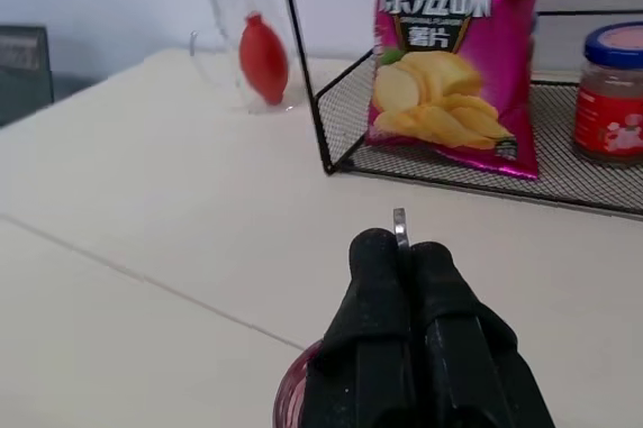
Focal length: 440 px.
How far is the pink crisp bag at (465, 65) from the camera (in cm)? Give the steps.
Physical span ≈ 10.4 cm
Endpoints: (377, 60), (528, 70)
Span in the image = √((528 - 377)² + (70 - 60)²) = 151 px
Depth = focal length × physical span / span in the image = 440 × 10.4 / 151 = 30.3 cm
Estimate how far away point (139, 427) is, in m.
0.22
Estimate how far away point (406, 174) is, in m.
0.35
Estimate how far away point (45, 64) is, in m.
0.84
